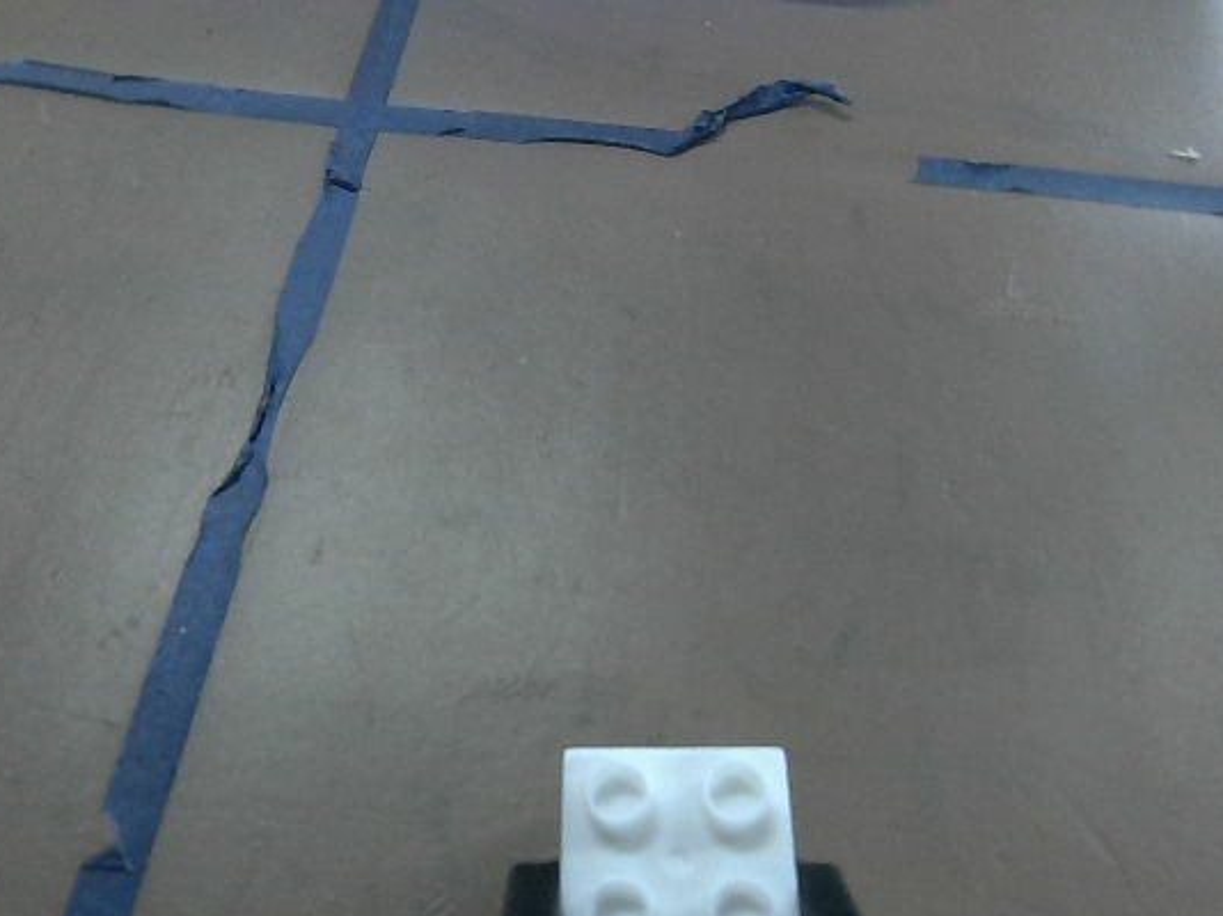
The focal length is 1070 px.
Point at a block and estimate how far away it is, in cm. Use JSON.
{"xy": [679, 891], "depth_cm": 14.3}
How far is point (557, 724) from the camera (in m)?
0.182
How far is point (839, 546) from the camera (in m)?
0.203
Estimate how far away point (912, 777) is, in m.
0.180
